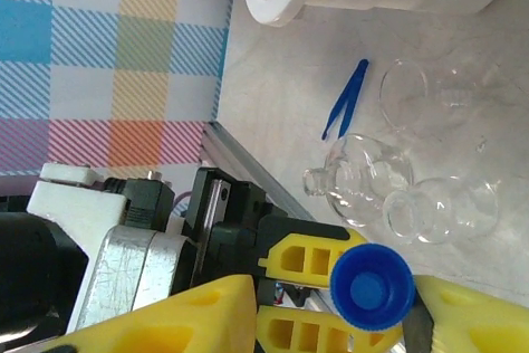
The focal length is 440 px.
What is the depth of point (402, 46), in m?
0.39
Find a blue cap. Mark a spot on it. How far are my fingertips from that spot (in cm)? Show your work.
Where the fingertips would meet: at (328, 297), depth ≈ 9.3 cm
Blue cap: at (373, 289), depth ≈ 8.0 cm
Forward = object depth - fingertip depth = 8.0 - 9.3 = -1.3 cm
Right of the fingertips ≈ 0.8 cm
Down from the fingertips ≈ -0.6 cm
Straight-line distance = √(forward² + right² + down²) = √((-1.3)² + 0.8² + (-0.6)²) = 1.6 cm
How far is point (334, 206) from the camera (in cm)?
46.6
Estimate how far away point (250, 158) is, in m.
0.66
